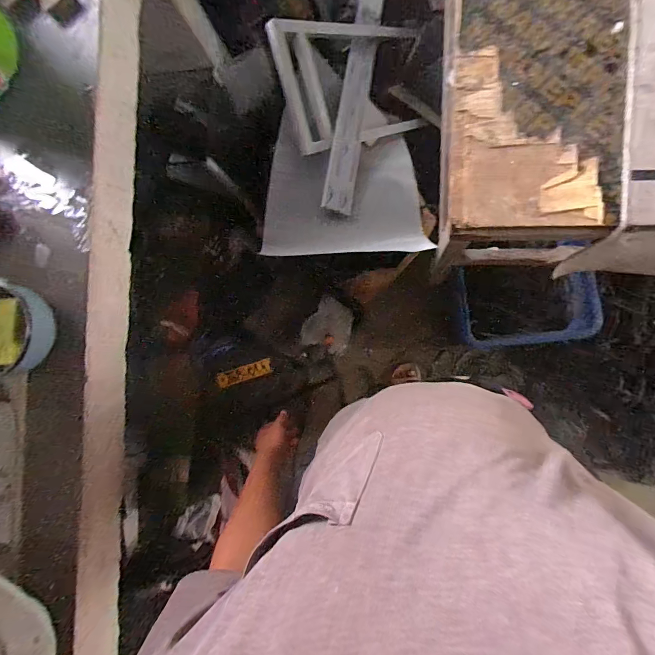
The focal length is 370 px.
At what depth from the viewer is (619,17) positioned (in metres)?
0.521

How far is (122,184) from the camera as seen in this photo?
70.9 centimetres

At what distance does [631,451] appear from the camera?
45.43 inches

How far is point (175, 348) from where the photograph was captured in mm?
1072

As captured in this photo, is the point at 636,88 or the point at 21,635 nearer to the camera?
the point at 636,88

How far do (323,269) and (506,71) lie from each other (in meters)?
0.757

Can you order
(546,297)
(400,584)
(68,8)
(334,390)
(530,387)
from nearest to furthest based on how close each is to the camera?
(400,584) < (68,8) < (546,297) < (530,387) < (334,390)

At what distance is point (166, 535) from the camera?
1.055 m

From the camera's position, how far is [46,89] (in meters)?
0.790

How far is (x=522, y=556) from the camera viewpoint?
19.8cm

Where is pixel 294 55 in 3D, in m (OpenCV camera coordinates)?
(-0.085, -0.688, 0.946)

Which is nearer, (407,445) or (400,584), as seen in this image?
(400,584)

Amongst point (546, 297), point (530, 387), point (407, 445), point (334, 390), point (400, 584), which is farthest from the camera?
point (334, 390)

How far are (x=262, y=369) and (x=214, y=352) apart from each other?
0.201m

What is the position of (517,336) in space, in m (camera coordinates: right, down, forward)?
(0.607, 0.030, 1.195)

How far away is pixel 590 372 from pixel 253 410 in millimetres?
1092

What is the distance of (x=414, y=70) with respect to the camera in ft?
3.858

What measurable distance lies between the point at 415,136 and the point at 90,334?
1.055m

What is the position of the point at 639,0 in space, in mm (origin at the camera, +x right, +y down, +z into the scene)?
(432, -453, 517)

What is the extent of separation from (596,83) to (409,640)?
69.0 centimetres

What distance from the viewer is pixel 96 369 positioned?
2.052 ft

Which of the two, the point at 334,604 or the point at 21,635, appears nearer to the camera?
the point at 334,604

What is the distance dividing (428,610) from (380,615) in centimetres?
2.4
